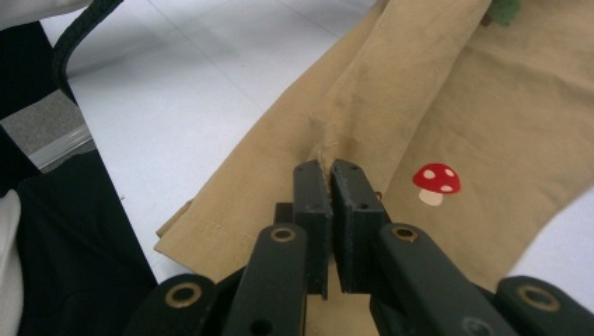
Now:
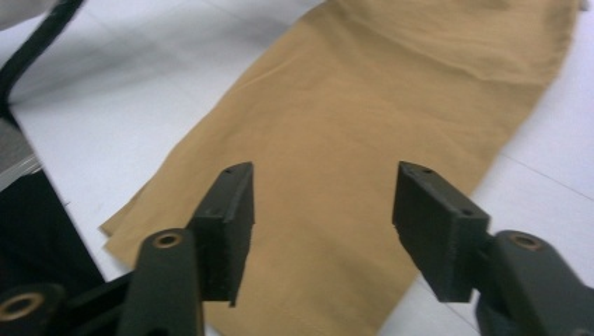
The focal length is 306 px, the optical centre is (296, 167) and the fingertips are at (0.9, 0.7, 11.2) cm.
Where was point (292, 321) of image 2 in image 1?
out of view
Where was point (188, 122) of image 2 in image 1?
[244, 124]
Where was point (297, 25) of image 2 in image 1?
[368, 15]
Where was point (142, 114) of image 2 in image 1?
[198, 109]
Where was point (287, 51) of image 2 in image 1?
[353, 45]
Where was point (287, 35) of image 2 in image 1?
[354, 28]
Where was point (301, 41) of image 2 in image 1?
[370, 31]
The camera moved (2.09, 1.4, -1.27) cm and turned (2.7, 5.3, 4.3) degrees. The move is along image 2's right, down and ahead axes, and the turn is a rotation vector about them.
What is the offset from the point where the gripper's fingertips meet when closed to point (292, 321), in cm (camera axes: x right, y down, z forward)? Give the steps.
Match in image 1: out of view, so can't triangulate
Depth by eye ~ 13.9 cm
Right of the camera = (x - centre x) * depth / focal length = (292 - 296) * 13.9 / 306 = -0.2 cm
Down from the camera = (y - centre y) * depth / focal length = (321 - 167) * 13.9 / 306 = 7.0 cm
Offset = (right, down, depth) - fingertips = (-0.2, 7.0, 13.9) - (0.9, 0.7, 11.2) = (-1.1, 6.3, 2.7) cm
If I closed now, would that point be between the fingertips? no
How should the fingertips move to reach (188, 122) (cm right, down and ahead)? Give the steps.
Match in image 1: (244, 124)
Lens distortion: small
Corrected for the turn = (244, 124) rotated by (-2.7, -5.3, -4.3) degrees = (212, 143)
Disparity in x = 212 - 188 = 24 px
Pixels from centre = 212 - 296 = -84 px
Depth = (focal length * move right - pixels from centre * move ahead) / disparity = (306 * 2.09 - (-84) * (-1.27)) / 24 = (639.54 - 106.68) / 24 = 532.86 / 24 = 22.2 cm
Right of the camera = (x - centre x) * depth / focal length = (188 - 296) * 22.2 / 306 = -7.8 cm
Down from the camera = (y - centre y) * depth / focal length = (122 - 167) * 22.2 / 306 = -3.3 cm
Offset = (right, down, depth) - fingertips = (-7.8, -3.3, 22.2) - (0.9, 0.7, 11.2) = (-8.7, -4.0, 11.0) cm
If I closed now, would that point be between the fingertips? no
